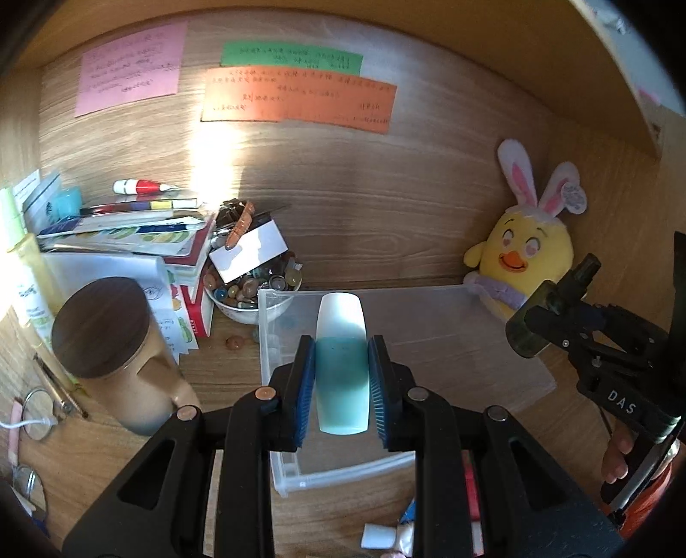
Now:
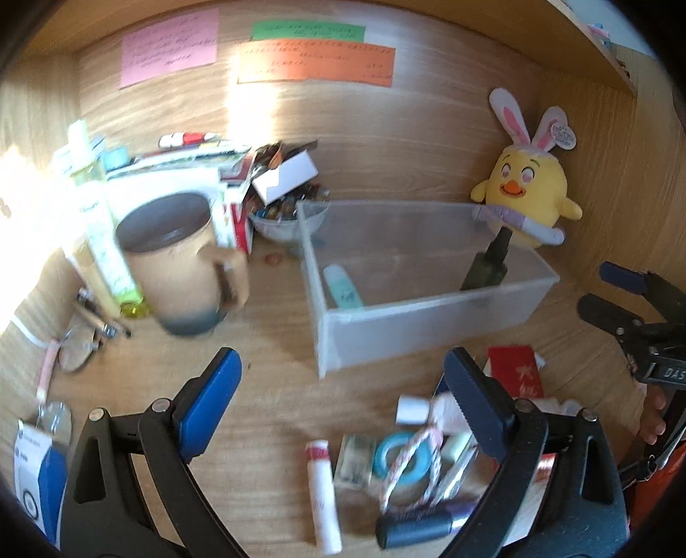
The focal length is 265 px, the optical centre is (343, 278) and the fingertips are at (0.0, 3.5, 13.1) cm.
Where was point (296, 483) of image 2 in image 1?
out of view
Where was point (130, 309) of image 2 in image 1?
[84, 389]
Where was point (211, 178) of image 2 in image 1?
[152, 268]
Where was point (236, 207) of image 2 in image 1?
[188, 288]
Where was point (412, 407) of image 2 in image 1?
[378, 535]
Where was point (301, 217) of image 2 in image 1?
[263, 308]
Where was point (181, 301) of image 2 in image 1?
[128, 414]
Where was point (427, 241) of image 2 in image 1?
[410, 326]
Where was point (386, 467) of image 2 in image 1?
out of view
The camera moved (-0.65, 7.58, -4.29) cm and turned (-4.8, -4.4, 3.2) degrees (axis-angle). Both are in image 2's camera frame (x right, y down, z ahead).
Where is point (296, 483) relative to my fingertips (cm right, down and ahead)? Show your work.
Same point in image 1: out of view, so can't triangulate
Depth ≈ 13.9 cm
Right of the camera ≈ -3.2 cm
Down from the camera ≈ 14.0 cm
Offset = (right, down, depth) − fingertips = (-3.2, 14.0, 13.9) − (0.0, 3.5, 13.1) = (-3.2, 10.5, 0.8) cm
Between the fingers? no
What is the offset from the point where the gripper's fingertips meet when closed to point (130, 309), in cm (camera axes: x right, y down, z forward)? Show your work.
Same point in image 1: (84, 389)
Lens distortion: too large to triangulate
Depth ≈ 21.8 cm
Right of the camera ≈ -23.3 cm
Down from the camera ≈ 3.4 cm
Offset = (right, down, depth) − fingertips = (-23.3, 3.4, 21.8) − (0.0, 3.5, 13.1) = (-23.3, -0.1, 8.7) cm
Between the fingers? no
